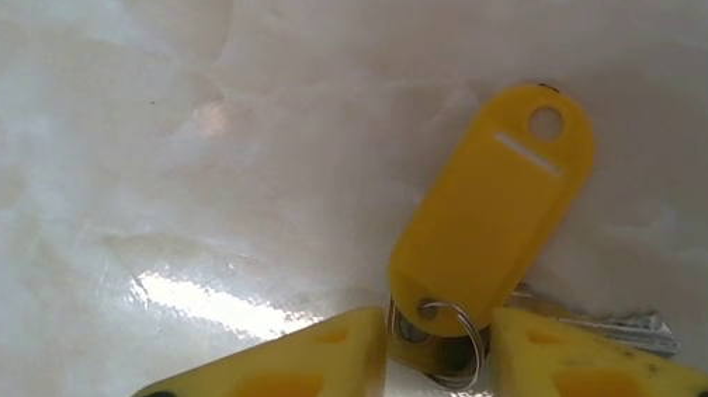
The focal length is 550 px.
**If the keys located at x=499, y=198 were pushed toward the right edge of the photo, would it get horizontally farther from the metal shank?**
No

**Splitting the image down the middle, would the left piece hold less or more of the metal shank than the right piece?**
Less

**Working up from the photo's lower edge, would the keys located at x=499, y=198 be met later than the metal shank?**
Yes

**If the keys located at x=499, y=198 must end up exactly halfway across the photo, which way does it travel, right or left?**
Left

